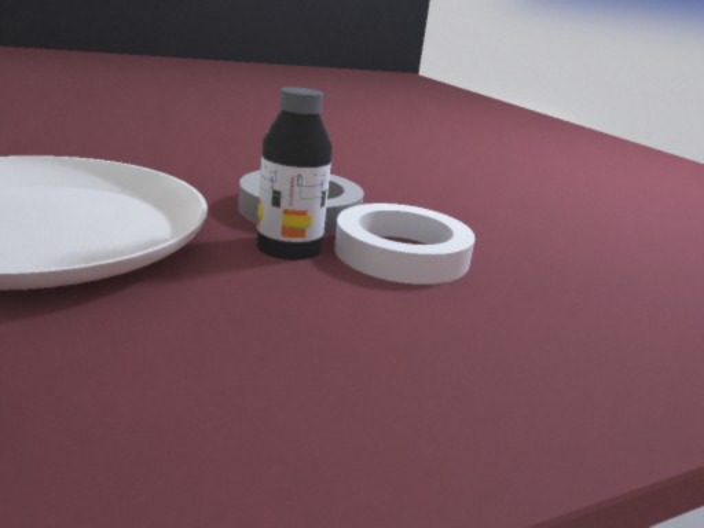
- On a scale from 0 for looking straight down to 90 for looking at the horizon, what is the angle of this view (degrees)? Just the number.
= 67
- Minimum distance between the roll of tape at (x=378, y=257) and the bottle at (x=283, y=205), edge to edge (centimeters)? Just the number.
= 1.0
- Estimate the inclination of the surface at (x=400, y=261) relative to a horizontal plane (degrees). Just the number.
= 90
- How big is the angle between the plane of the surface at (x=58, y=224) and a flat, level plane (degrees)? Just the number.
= 0
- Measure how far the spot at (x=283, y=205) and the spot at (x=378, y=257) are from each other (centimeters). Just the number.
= 7.8
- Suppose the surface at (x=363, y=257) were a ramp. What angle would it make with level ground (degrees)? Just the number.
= 90
